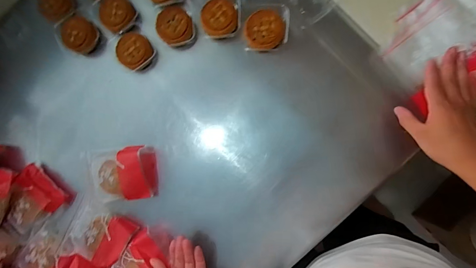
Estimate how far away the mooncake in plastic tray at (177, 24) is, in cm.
47.6
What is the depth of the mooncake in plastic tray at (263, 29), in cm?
45.3
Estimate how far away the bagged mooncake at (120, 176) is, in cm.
46.4
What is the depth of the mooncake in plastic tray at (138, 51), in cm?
48.7
